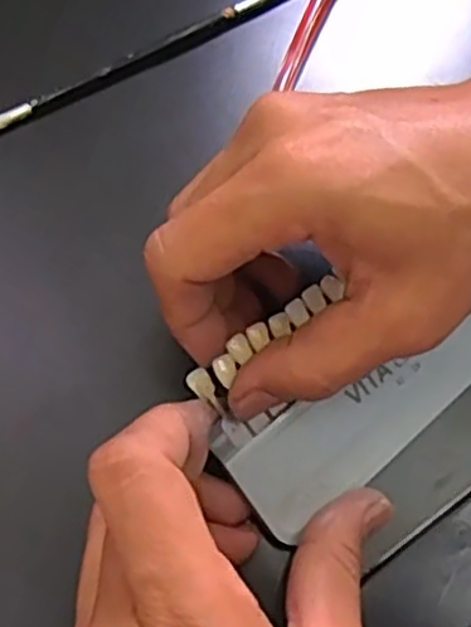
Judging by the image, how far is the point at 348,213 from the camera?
0.225m

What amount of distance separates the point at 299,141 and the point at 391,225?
37 millimetres

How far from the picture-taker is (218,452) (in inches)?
10.91

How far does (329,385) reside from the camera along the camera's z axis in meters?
0.257

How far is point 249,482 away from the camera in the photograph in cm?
27.8

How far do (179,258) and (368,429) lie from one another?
4.08 inches

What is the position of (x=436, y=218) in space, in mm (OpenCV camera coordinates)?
(59, -29, 231)

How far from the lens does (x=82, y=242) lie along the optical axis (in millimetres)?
543

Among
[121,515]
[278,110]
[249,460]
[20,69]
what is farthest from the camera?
[20,69]

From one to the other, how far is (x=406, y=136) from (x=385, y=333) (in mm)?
61

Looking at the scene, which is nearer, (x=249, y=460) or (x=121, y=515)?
(x=121, y=515)

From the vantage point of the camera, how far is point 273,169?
0.729ft

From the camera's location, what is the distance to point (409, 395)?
0.976ft

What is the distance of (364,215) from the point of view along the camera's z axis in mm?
226

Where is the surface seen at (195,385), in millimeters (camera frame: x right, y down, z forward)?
(-14, 24, 279)

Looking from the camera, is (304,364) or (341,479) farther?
(341,479)

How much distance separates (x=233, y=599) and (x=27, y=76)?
393 millimetres

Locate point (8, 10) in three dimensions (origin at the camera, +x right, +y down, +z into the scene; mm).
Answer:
(-147, -195, 476)

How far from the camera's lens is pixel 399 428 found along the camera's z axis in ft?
0.970

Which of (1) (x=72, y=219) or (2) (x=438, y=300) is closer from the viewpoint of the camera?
(2) (x=438, y=300)

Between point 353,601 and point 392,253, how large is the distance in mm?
108

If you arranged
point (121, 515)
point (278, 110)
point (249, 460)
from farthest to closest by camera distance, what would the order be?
point (249, 460) → point (278, 110) → point (121, 515)
